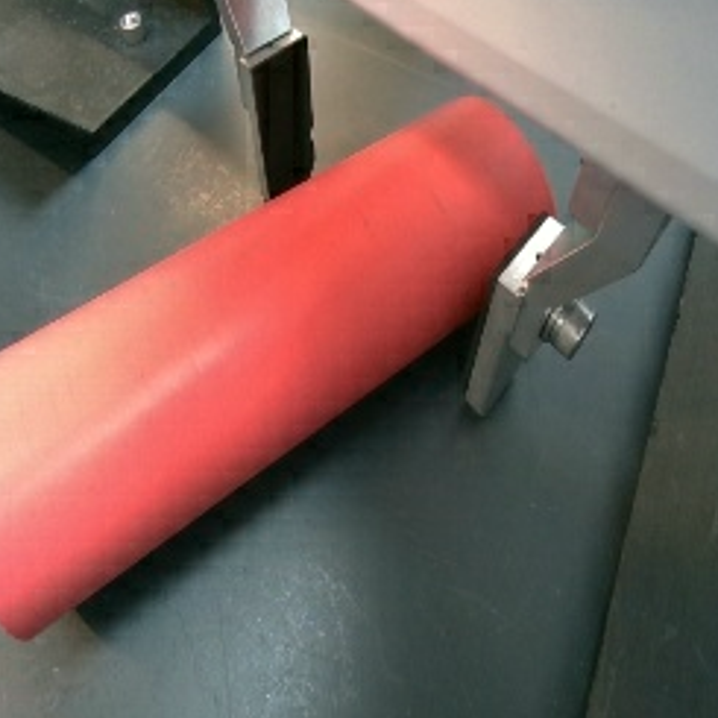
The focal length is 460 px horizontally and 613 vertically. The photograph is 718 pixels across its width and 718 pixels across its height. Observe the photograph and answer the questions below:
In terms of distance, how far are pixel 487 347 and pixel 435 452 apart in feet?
0.09

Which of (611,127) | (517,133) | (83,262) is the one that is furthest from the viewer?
(83,262)

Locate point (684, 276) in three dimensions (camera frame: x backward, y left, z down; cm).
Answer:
(-15.4, -11.0, -2.1)

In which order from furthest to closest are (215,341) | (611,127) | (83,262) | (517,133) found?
(83,262)
(517,133)
(215,341)
(611,127)

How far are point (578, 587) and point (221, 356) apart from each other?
0.10 metres

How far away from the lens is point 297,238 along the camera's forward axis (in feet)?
0.37

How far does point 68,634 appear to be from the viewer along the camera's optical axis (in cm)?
11.0

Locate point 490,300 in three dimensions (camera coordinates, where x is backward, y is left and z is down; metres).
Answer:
(-0.117, -0.034, -0.011)

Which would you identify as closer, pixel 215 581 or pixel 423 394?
pixel 215 581

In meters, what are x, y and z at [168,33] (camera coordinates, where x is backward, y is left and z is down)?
(-0.202, 0.086, -0.110)

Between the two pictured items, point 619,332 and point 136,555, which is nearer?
point 136,555

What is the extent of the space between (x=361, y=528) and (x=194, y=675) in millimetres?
47

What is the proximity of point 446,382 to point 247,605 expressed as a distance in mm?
72

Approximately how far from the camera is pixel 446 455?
0.13 meters

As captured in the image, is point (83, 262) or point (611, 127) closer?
point (611, 127)

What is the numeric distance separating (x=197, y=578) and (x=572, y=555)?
0.10m

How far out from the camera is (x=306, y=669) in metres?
0.11

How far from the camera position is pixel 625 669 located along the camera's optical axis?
0.315 ft

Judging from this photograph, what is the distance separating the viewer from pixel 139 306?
10.4cm

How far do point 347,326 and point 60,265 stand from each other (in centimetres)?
11.4

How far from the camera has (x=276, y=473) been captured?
5.00 inches

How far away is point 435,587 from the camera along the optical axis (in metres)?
0.12

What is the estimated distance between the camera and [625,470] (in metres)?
0.13
